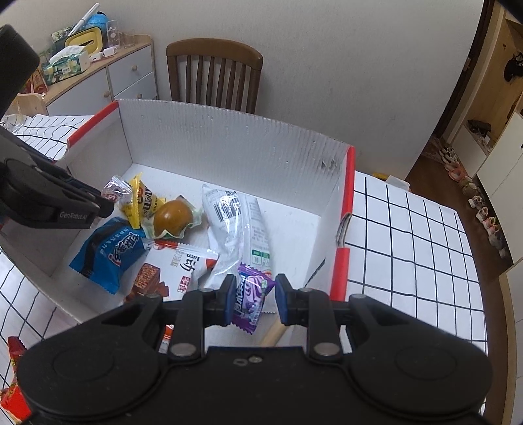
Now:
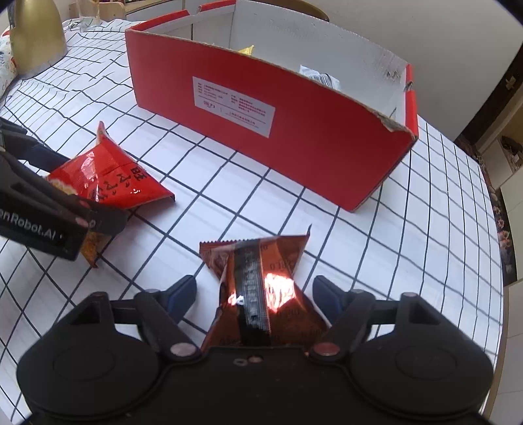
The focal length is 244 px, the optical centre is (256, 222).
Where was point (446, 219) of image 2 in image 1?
hidden
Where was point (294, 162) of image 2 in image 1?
hidden
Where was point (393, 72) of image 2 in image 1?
[330, 162]
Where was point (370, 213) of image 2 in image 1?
hidden
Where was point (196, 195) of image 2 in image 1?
hidden
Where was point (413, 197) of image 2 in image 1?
hidden
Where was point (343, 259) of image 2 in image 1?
out of view
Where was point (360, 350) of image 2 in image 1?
on the gripper
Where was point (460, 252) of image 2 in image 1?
hidden
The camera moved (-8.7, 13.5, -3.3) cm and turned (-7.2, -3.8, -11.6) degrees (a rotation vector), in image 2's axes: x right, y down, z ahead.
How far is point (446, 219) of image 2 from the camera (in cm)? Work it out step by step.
Same point in image 1: hidden, so can't triangulate
Depth by eye ~ 24.5 cm
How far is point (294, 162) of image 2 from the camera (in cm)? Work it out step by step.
Same point in image 1: hidden, so can't triangulate
Depth by eye ~ 20.7 cm
